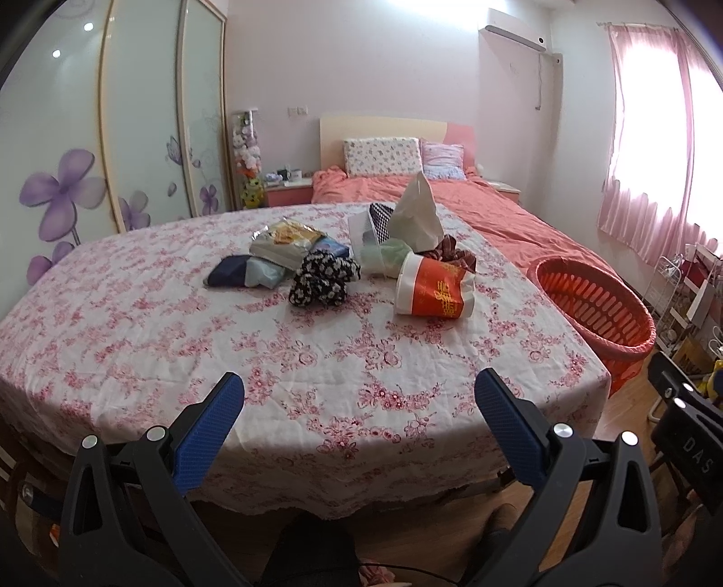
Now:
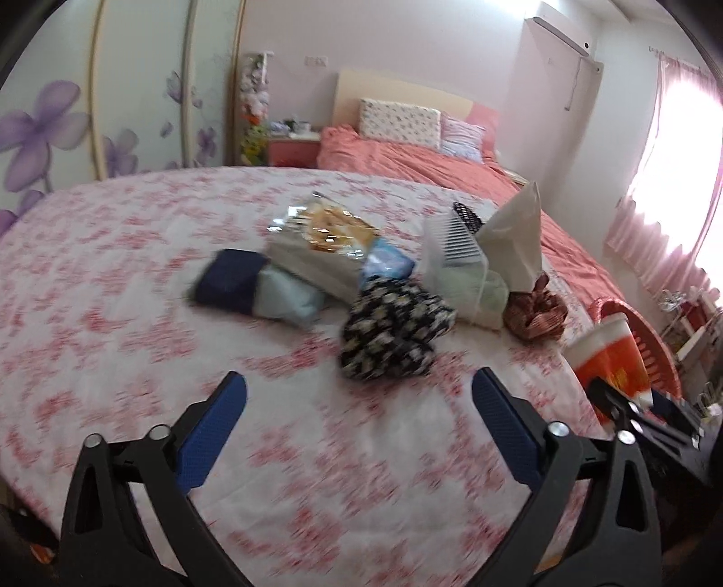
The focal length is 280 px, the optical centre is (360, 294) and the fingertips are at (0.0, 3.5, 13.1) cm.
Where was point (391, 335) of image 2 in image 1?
[312, 274]
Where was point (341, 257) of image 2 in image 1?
[293, 246]
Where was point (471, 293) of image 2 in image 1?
[380, 255]
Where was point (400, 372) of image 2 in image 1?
[320, 296]
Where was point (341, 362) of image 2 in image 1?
[289, 298]
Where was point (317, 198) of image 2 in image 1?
[285, 220]
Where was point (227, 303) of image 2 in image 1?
[228, 282]
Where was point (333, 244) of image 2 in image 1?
[289, 241]
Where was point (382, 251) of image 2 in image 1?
[325, 243]
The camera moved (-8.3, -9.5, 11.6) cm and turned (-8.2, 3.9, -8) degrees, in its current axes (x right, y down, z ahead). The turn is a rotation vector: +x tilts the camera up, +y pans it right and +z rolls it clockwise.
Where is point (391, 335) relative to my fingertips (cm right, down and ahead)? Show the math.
Match in image 1: (312, 274)
Lens distortion: small
With the camera's turn undone = (312, 274) rotated by (8.2, -3.9, 8) degrees = (297, 224)
Parallax in y = 224 - 335 = -111 px
Pixels from centre = 224 - 294 = -70 px
Depth = (focal length * move down - pixels from centre * move ahead) / parallax = (280 * (-9.5) - (-70) * 11.6) / (-111) = (-2660 - (-812)) / (-111) = -1848 / (-111) = 16.6 cm
Right of the camera = (x - centre x) * depth / focal length = (391 - 360) * 16.6 / 280 = 1.8 cm
Down from the camera = (y - centre y) * depth / focal length = (335 - 294) * 16.6 / 280 = 2.4 cm
Offset = (right, down, depth) - fingertips = (1.8, 2.4, 16.6) - (0.0, 3.5, 13.1) = (1.8, -1.1, 3.5) cm
Between the fingers? no
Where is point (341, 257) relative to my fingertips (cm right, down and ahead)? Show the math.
Match in image 1: (293, 246)
Lens distortion: small
With the camera's turn undone = (293, 246) rotated by (8.2, -3.9, 8) degrees = (280, 191)
Parallax in y = 191 - 257 = -66 px
Pixels from centre = 191 - 294 = -103 px
Depth = (focal length * move down - pixels from centre * move ahead) / parallax = (280 * (-9.5) - (-103) * 11.6) / (-66) = (-2660 - (-1194.8)) / (-66) = -1465.2 / (-66) = 22.2 cm
Right of the camera = (x - centre x) * depth / focal length = (341 - 360) * 22.2 / 280 = -1.5 cm
Down from the camera = (y - centre y) * depth / focal length = (257 - 294) * 22.2 / 280 = -2.9 cm
Offset = (right, down, depth) - fingertips = (-1.5, -2.9, 22.2) - (0.0, 3.5, 13.1) = (-1.5, -6.4, 9.1) cm
Between the fingers? no
